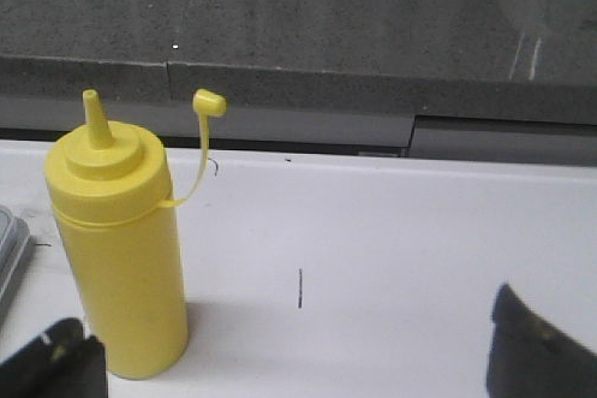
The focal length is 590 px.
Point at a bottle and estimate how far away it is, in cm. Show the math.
Location: (107, 171)
Edge pixels: (65, 250), (175, 215)
Apparent span = sqrt((175 - 65)**2 + (250 - 215)**2) = 115 px
Real span ~ 6.0 cm
Distance = focal length * real span / apparent span = 590 * 6.0 / 115 = 30.8 cm
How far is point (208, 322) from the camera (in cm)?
42.4
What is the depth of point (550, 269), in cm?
47.4
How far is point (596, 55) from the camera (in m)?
0.544
